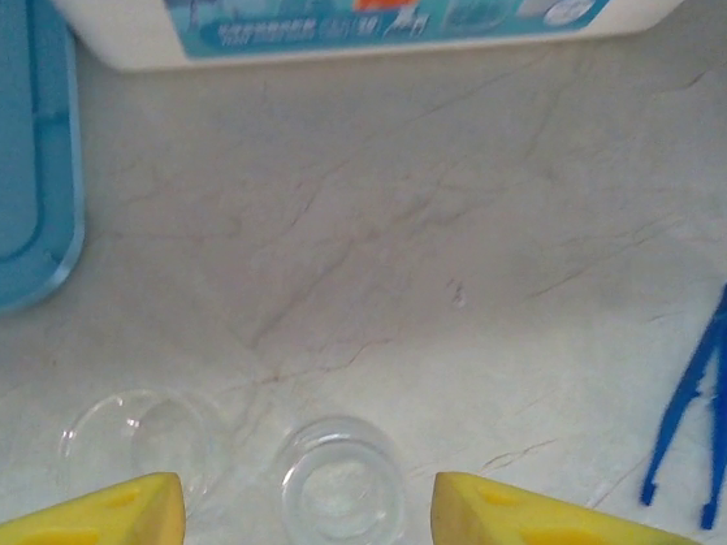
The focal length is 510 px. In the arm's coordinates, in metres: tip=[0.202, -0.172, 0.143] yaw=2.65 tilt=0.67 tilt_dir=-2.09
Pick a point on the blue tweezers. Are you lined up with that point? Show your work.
Blue tweezers: pixel (714, 341)
Spot straight below the gripper: (299, 454)
Gap right in the picture: about 0.180 m
Gap up in the picture: about 0.047 m
Picture right, in the arm's axes = (cos(yaw), sin(yaw)) = (cos(2.65), sin(2.65)) = (-0.882, 0.472)
Picture up, in the arm's axes = (-sin(yaw), cos(yaw)) = (-0.472, -0.882)
Move = gap right * picture right + gap up * picture up = 0.180 * (-0.882, 0.472) + 0.047 * (-0.472, -0.882) = (-0.181, 0.044) m
Target = tip + move = (0.202, -0.172) + (-0.181, 0.044) = (0.021, -0.128) m
Distance to move = sqrt((-0.181)^2 + 0.044^2) = 0.186 m
Lined up (within 0.02 m)? 0.186 >= 0.02, so no
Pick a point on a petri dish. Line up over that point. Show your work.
Petri dish: pixel (341, 481)
Spot straight below the gripper: (299, 454)
Gap right in the picture: about 0.017 m
Gap up in the picture: about -0.011 m
Picture right, in the arm's axes = (cos(yaw), sin(yaw)) = (cos(2.65), sin(2.65)) = (-0.882, 0.472)
Picture up, in the arm's axes = (-sin(yaw), cos(yaw)) = (-0.472, -0.882)
Move = gap right * picture right + gap up * picture up = 0.017 * (-0.882, 0.472) + (-0.011) * (-0.472, -0.882) = (-0.010, 0.018) m
Target = tip + move = (0.202, -0.172) + (-0.010, 0.018) = (0.192, -0.154) m
Distance to move = sqrt((-0.010)^2 + 0.018^2) = 0.021 m
Lined up to begin with (within 0.02 m)? 0.021 >= 0.02, so no
